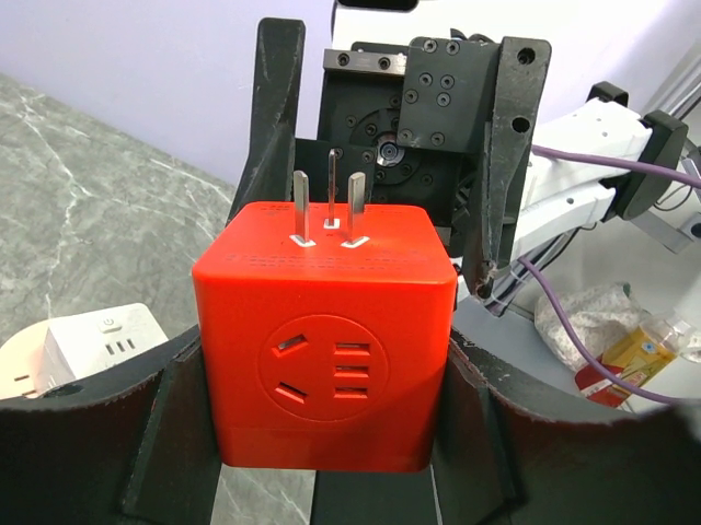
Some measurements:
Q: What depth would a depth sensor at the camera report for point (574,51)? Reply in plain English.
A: The range from the camera to point (574,51) is 59.9cm.
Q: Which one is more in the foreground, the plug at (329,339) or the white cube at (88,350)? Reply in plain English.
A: Between the plug at (329,339) and the white cube at (88,350), the one that comes first in depth is the plug.
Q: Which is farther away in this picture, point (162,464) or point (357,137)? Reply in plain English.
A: Comparing how far point (162,464) and point (357,137) are from the camera, the farther is point (357,137).
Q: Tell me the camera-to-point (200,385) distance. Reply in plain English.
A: Along the camera's viewing axis, point (200,385) is 10.0cm out.
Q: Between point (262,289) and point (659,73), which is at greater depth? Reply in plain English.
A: In this photo, of point (262,289) and point (659,73), the more distant one is point (659,73).
